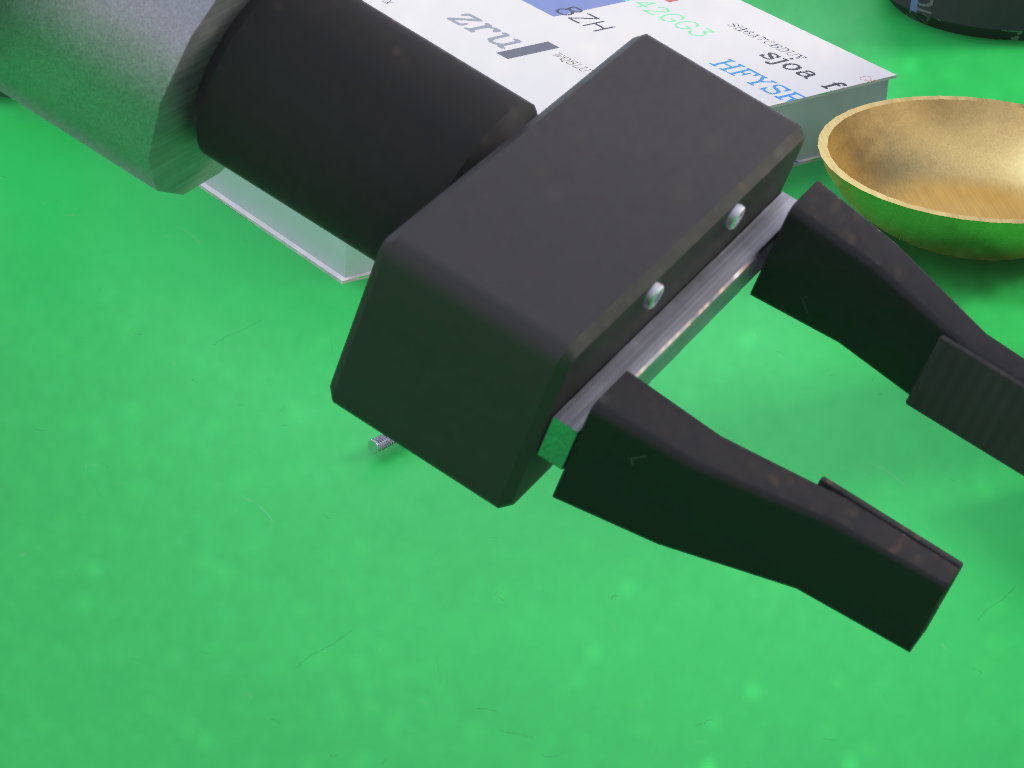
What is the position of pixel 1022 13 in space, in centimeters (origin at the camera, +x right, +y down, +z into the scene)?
(18.6, -13.5, 108.9)

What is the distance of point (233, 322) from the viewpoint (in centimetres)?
86.1

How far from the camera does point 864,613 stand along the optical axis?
51.0 cm

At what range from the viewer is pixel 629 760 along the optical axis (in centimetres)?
67.5

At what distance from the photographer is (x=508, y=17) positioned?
1026 mm

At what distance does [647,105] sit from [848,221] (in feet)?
0.147

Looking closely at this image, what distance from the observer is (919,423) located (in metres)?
0.827

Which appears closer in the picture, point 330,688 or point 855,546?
point 855,546

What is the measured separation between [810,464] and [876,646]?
0.091 meters

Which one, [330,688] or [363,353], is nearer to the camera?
[363,353]

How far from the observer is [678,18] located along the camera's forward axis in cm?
103.3

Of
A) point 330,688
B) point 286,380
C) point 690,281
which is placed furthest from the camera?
point 286,380

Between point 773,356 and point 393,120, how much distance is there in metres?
0.337

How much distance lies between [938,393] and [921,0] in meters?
0.565

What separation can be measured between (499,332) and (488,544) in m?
0.260

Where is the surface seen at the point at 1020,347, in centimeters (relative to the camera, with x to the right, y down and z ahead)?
(14.9, -1.1, 87.3)

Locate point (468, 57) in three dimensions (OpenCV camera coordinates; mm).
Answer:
(-14, -108, 990)

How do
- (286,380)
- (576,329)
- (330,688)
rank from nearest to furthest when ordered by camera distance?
1. (576,329)
2. (330,688)
3. (286,380)

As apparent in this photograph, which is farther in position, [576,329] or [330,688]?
[330,688]

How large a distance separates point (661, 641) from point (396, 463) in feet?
0.348

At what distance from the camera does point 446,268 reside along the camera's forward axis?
1.655 feet

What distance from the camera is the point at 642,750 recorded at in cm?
67.8

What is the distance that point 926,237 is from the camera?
905 millimetres
